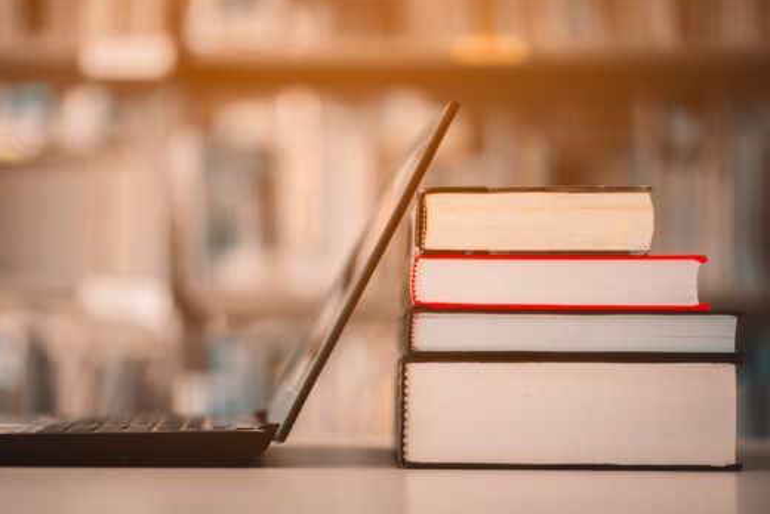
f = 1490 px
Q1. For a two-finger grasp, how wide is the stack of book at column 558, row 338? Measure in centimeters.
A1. 19.0 cm

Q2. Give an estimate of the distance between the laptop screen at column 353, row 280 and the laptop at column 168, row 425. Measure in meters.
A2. 0.139 m

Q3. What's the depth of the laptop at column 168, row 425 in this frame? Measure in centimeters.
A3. 87.2 cm

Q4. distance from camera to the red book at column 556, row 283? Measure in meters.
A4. 0.832 m

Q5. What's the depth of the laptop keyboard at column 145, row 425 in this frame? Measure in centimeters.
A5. 87.0 cm

